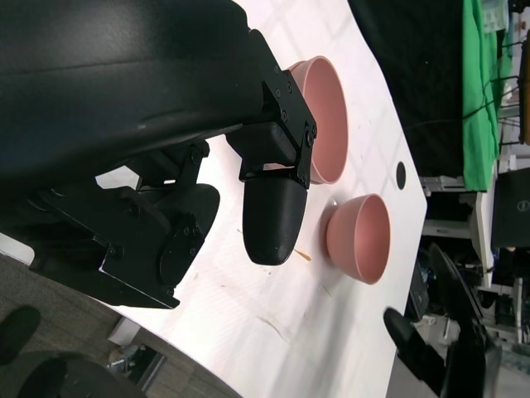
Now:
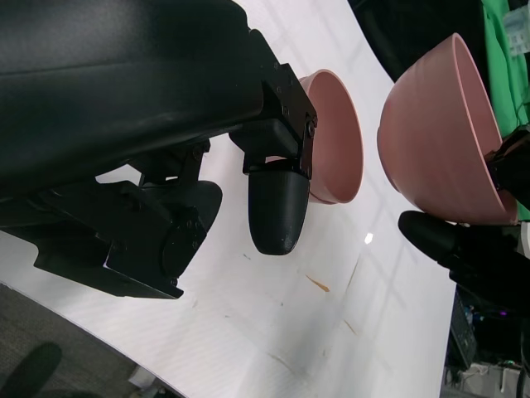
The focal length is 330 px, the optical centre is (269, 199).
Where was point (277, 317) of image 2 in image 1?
[266, 285]
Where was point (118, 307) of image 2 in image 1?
hidden
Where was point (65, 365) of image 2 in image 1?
[45, 327]
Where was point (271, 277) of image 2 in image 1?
hidden
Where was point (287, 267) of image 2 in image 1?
hidden
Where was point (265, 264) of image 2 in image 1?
hidden
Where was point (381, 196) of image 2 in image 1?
[358, 171]
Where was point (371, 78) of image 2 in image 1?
[355, 53]
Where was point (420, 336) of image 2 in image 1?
[384, 296]
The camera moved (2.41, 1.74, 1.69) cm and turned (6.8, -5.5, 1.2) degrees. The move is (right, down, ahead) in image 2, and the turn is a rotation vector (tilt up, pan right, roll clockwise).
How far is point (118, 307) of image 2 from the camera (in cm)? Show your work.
Same point in image 1: hidden, so can't triangulate
Depth ~ 21.8 cm
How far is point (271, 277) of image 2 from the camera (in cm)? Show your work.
Same point in image 1: hidden, so can't triangulate
Depth ~ 31.9 cm
